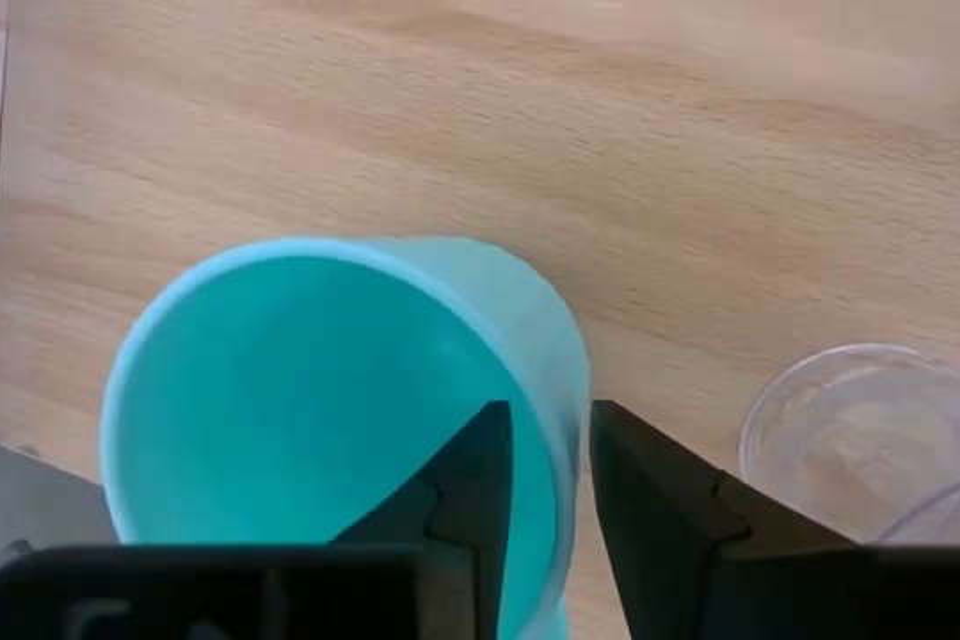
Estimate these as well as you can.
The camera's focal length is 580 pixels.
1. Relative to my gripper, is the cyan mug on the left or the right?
left
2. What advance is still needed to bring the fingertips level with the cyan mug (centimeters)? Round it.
2 cm
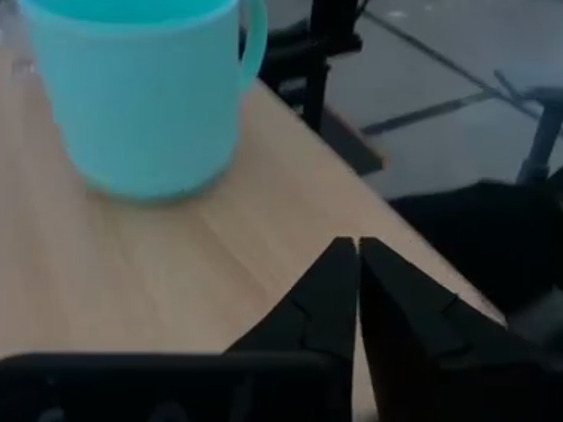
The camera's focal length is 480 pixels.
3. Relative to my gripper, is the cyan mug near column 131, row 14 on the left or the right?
left
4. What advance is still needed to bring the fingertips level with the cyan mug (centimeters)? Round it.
16 cm
